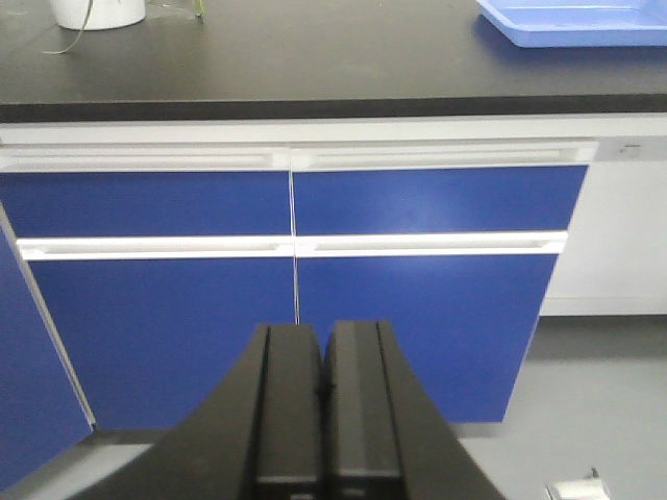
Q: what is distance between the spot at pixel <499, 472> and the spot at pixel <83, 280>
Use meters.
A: 0.833
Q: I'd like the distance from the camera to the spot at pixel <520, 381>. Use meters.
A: 1.169
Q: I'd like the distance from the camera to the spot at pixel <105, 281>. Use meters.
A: 0.753
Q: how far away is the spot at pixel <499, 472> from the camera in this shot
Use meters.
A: 1.002
